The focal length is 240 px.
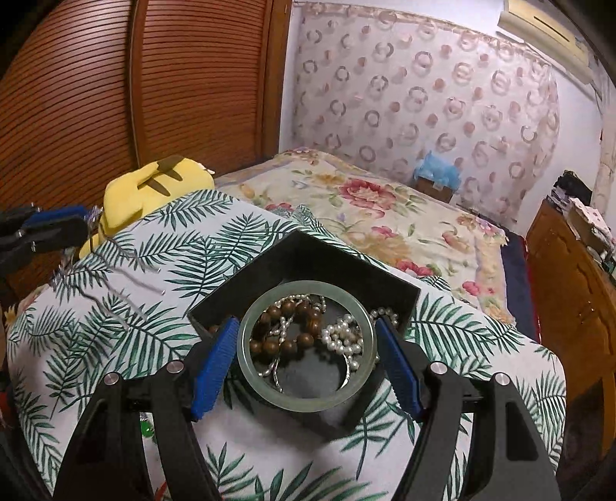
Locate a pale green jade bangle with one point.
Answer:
(306,341)

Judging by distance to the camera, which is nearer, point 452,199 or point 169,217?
point 169,217

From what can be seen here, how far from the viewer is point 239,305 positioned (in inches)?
7.56

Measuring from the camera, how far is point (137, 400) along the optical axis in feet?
0.18

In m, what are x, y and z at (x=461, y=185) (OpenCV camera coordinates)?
(1.248, -0.599, 1.560)

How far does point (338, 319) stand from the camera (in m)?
0.20

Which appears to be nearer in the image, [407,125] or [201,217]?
[201,217]

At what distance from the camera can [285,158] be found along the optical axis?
4.013ft

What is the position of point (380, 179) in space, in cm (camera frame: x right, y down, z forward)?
(40.5, -44.2, 120.9)

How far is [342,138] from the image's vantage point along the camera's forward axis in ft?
6.16

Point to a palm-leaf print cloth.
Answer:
(127, 320)

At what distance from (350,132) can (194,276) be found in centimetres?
198.4

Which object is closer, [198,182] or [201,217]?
[201,217]

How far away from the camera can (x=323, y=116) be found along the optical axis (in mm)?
1831

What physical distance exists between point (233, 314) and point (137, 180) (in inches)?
22.92

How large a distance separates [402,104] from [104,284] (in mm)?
2028

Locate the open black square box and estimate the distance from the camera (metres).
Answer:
(246, 287), 0.192 metres

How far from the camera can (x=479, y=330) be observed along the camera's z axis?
0.676 ft

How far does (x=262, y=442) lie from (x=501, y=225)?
2.17 meters

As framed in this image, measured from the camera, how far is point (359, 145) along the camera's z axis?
1.83 metres
